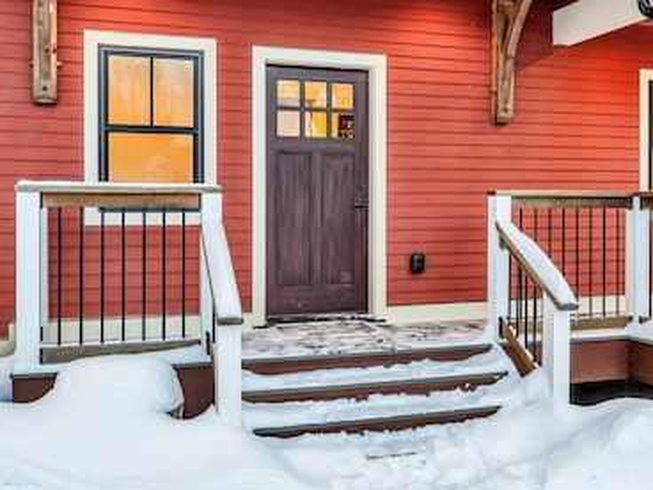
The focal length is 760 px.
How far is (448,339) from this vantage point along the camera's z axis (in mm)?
5292

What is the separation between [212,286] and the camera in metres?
4.22

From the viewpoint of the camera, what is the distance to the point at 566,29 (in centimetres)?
621

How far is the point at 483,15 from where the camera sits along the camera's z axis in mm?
6327

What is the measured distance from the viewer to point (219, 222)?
15.0 feet

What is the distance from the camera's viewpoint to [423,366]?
490 centimetres

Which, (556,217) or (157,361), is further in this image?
(556,217)

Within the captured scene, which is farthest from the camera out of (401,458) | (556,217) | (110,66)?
(556,217)

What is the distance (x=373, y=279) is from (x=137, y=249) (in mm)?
1850

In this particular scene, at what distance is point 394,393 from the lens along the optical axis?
4.72m

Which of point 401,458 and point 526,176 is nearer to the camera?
point 401,458

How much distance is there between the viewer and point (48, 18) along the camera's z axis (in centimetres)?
524

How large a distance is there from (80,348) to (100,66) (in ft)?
7.18

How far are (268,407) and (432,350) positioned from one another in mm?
1200

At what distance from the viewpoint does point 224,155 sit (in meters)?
5.83

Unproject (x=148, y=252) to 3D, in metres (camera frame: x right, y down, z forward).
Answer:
(-1.31, 0.05, 5.75)

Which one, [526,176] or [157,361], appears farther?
[526,176]

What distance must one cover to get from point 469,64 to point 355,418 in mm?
3330

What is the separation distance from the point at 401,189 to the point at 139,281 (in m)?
2.17

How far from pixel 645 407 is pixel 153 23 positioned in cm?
423

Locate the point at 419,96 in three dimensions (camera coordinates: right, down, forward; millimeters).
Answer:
(777, -1235, 6239)

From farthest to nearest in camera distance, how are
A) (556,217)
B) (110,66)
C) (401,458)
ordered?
(556,217) → (110,66) → (401,458)

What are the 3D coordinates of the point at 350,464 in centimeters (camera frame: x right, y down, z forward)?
(13, 114, 406)
